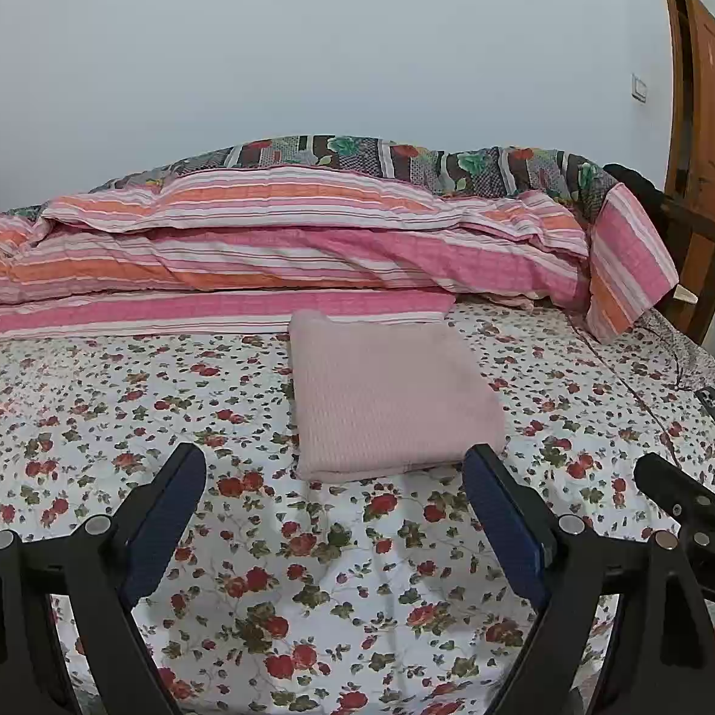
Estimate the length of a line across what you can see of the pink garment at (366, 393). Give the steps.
Real size ~ 19.9 cm
Opposite edges: (294, 398), (490, 387)
Size in pixels = sqrt((490 - 294)**2 + (398 - 387)**2) = 196 px
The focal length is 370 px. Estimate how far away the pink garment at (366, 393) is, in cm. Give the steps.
Depth = focal length * real size / size in pixels = 370 * 19.9 / 196 = 37.6 cm
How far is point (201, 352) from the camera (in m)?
0.496
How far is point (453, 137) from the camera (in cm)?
72.8
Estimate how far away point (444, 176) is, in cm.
69.1
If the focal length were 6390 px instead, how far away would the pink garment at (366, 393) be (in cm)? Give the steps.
Depth = focal length * real size / size in pixels = 6390 * 19.9 / 196 = 648.8 cm
